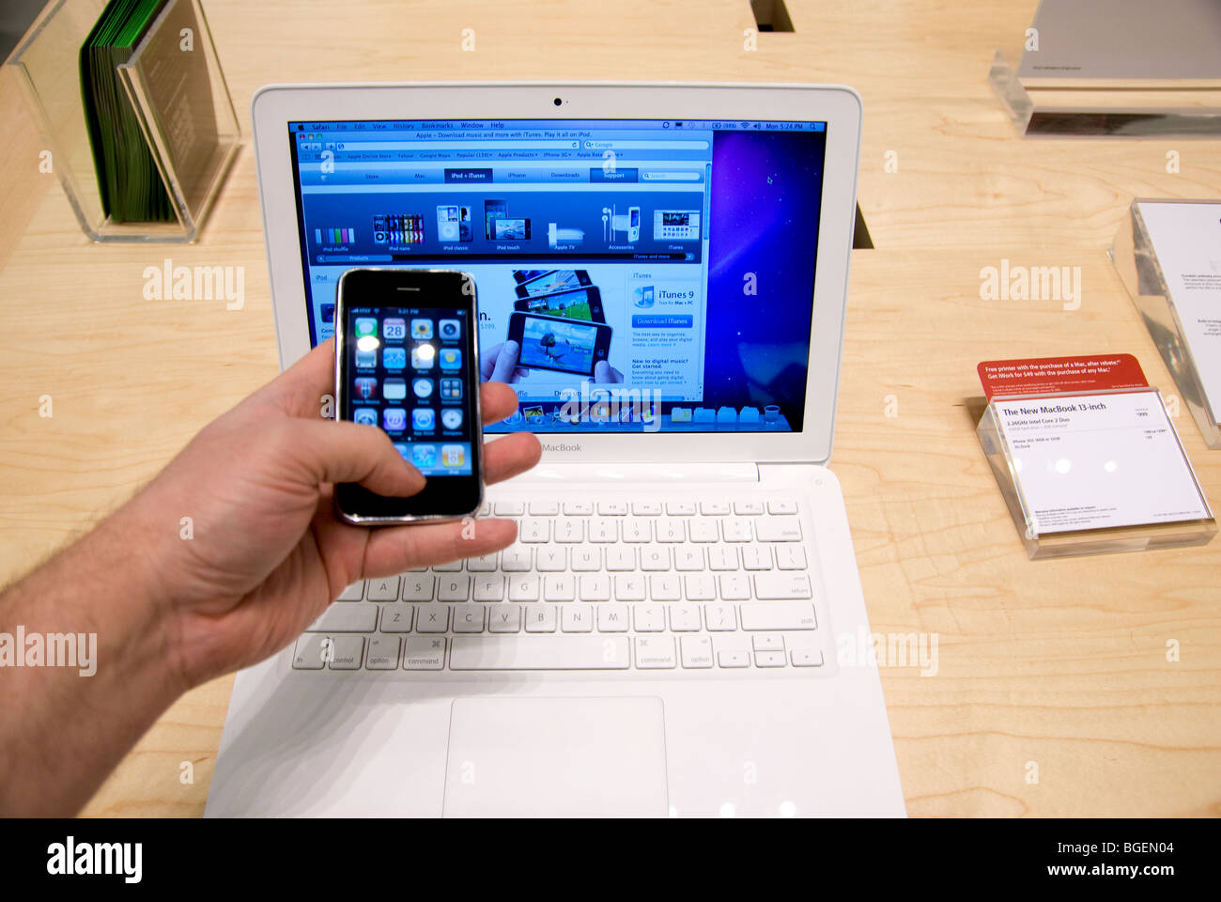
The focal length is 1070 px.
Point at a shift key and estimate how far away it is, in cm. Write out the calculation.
Position in the image: (777, 614)
Edge pixels: (739, 613), (813, 616)
Size in pixels = sqrt((813 - 739)^2 + (616 - 613)^2) = 74 px
Actual size ≈ 3.9 cm
Distance from the camera = focal length * actual size / size in pixels = 1070 * 3.9 / 74 = 56.4 cm
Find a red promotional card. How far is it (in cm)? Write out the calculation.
Position in the image: (1061, 374)
Edge pixels: (980, 378), (1143, 372)
Size in pixels = sqrt((1143 - 980)^2 + (378 - 372)^2) = 163 px
Actual size ≈ 9.7 cm
Distance from the camera = focal length * actual size / size in pixels = 1070 * 9.7 / 163 = 63.7 cm
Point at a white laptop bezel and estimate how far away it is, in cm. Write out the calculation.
Position in the image: (587, 106)
Edge pixels: (255, 136), (846, 287)
Size in pixels = sqrt((846 - 255)^2 + (287 - 136)^2) = 610 px
Actual size ≈ 31.7 cm
Distance from the camera = focal length * actual size / size in pixels = 1070 * 31.7 / 610 = 55.6 cm
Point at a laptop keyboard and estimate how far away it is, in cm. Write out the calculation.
Position in the image: (593, 594)
Edge pixels: (300, 638), (809, 572)
Size in pixels = sqrt((809 - 300)^2 + (638 - 572)^2) = 513 px
Actual size ≈ 26.9 cm
Distance from the camera = focal length * actual size / size in pixels = 1070 * 26.9 / 513 = 56.1 cm
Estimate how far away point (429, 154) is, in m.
0.560
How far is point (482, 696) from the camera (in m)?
0.534
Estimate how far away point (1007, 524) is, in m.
0.612
